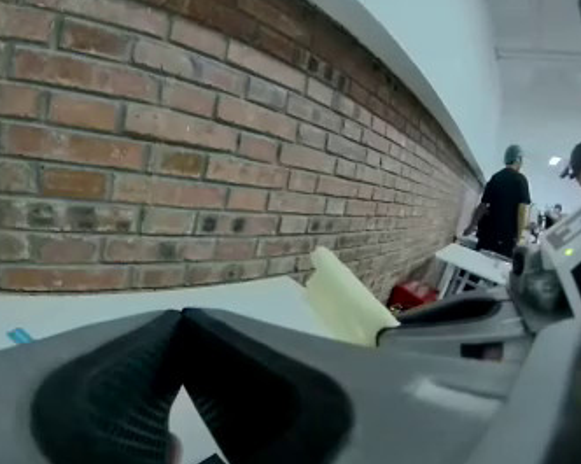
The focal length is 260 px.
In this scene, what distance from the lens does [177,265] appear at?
50.7 cm

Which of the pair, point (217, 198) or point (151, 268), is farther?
point (217, 198)

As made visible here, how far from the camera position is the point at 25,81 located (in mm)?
195

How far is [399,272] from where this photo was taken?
1.673 m

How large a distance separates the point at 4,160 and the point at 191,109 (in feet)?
1.067

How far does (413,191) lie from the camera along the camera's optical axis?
4.642ft

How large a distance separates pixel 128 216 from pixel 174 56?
0.962 ft

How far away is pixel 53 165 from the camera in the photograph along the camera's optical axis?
27.0 cm

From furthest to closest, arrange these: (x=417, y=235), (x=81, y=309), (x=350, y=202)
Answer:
1. (x=417, y=235)
2. (x=350, y=202)
3. (x=81, y=309)

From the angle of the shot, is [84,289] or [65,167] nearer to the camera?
[65,167]

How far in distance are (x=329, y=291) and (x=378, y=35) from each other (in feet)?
2.143

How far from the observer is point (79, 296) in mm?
366

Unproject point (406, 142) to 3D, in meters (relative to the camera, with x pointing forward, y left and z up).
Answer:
(1.171, -0.524, 0.363)

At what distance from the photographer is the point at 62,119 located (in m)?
0.256

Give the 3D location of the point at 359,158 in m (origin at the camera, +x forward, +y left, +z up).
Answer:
(0.890, -0.233, 0.230)

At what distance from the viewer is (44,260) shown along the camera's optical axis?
30.5cm

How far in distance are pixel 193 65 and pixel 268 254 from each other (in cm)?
48.4
